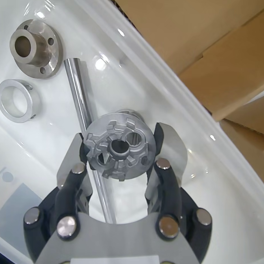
distance from the grey toothed metal hub @ x=116, y=137 to the polished steel rod @ x=79, y=91 is roughly 72 millimetres
distance from the spot at x=44, y=51 to the spot at x=77, y=62 is roughly 33 millimetres
distance from the spot at x=114, y=100 to the spot at x=39, y=163 is roughly 146 millimetres
distance from the spot at x=148, y=167 to the spot at x=64, y=39 is roughly 153 millimetres
The camera is separated from the spot at x=39, y=163 by 190 millimetres.
